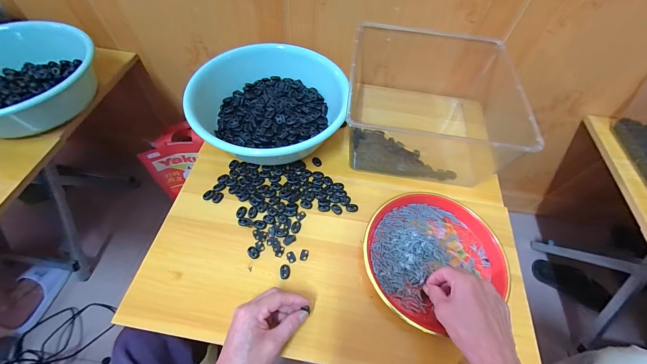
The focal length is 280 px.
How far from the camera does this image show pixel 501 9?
0.485 metres

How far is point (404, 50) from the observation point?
57.9cm

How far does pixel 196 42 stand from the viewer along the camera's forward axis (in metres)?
0.589

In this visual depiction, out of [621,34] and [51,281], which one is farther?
[51,281]

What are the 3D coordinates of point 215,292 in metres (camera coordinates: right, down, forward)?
(-0.158, 0.161, 0.403)

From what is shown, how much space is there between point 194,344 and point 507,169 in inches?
38.08

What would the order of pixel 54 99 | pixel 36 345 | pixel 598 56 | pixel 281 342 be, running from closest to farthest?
pixel 281 342, pixel 54 99, pixel 598 56, pixel 36 345

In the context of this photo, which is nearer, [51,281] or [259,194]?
[259,194]

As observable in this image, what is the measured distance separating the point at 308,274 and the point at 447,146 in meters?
0.380

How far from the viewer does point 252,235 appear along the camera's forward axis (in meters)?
0.450

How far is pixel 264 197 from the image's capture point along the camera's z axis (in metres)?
0.488

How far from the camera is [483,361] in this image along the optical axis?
0.972 feet

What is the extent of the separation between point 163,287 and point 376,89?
548 millimetres

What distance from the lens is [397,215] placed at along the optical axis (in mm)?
478

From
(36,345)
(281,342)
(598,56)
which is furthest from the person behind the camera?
(36,345)

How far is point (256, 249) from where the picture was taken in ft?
1.443

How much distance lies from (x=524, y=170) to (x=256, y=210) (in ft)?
2.721

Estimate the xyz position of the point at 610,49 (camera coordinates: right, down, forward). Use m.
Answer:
(0.535, -0.247, 0.514)

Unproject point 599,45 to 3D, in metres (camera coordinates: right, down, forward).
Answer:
(0.512, -0.254, 0.511)

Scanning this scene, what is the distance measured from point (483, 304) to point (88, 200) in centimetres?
103.7

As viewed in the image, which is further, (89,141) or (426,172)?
(89,141)

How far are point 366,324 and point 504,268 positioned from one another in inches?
9.08

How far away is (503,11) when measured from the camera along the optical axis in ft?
1.598
